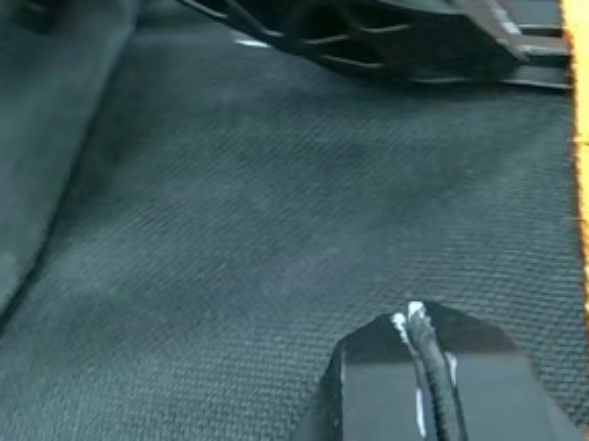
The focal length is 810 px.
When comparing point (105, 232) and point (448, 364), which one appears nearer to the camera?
point (448, 364)

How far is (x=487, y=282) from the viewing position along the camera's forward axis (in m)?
0.121

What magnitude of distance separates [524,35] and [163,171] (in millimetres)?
73

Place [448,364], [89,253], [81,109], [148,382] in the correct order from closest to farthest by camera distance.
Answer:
1. [448,364]
2. [148,382]
3. [89,253]
4. [81,109]

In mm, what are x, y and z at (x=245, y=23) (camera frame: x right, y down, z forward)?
(-8, -33, 140)

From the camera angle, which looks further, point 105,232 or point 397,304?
point 105,232

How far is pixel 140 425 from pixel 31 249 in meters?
0.046

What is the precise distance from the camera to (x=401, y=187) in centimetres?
13.9

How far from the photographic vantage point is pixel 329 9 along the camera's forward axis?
0.438 feet

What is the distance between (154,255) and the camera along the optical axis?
5.40 inches

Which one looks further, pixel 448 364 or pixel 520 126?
pixel 520 126

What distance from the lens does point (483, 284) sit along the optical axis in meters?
0.121

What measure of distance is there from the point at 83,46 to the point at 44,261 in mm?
51

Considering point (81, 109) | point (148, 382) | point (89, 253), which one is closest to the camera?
point (148, 382)

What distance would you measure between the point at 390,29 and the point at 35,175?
71mm

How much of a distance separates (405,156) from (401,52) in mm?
18

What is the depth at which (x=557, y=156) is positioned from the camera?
0.135 metres

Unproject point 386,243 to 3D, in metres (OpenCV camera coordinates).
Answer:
(0.015, 0.004, 0.131)

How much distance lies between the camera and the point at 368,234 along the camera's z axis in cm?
13.3

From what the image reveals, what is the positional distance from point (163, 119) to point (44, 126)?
0.023 meters

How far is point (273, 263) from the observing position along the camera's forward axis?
13.1 cm

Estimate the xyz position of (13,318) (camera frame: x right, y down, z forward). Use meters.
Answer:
(-0.046, 0.016, 0.134)

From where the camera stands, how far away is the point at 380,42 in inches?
5.40
